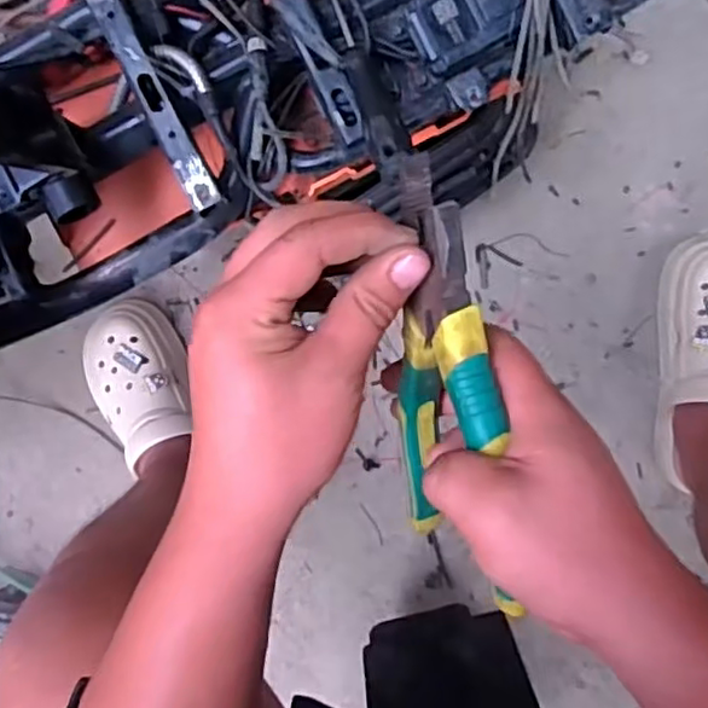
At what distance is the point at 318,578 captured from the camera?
943 mm

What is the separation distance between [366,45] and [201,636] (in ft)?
1.42

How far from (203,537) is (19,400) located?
2.364 feet

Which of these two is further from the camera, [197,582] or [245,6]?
[245,6]

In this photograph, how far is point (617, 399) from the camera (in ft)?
2.86

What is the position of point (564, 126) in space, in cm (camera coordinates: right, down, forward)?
(23.0, -25.0, 84.9)

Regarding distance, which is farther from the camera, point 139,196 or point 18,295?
point 139,196

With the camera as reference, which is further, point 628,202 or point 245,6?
point 628,202

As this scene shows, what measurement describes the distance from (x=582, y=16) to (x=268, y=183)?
253 millimetres

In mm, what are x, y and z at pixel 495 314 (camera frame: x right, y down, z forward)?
(160, -44, 873)

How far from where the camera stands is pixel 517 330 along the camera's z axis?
2.857 ft

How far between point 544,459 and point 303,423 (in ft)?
0.30

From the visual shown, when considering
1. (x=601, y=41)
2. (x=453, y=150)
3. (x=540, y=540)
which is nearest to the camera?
(x=540, y=540)

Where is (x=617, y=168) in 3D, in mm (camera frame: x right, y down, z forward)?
(288, -203, 851)

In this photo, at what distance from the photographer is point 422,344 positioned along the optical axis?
0.32 metres

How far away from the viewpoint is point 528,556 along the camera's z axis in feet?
0.89

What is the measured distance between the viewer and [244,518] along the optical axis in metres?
0.28

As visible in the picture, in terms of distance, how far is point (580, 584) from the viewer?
0.889 ft

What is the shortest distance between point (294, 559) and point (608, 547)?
725mm

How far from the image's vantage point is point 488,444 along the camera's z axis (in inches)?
12.00

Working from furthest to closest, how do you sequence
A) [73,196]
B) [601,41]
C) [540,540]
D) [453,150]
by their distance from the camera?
[601,41] > [453,150] > [73,196] > [540,540]

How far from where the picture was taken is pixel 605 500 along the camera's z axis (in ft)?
0.91

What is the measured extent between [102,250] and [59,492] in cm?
39.7
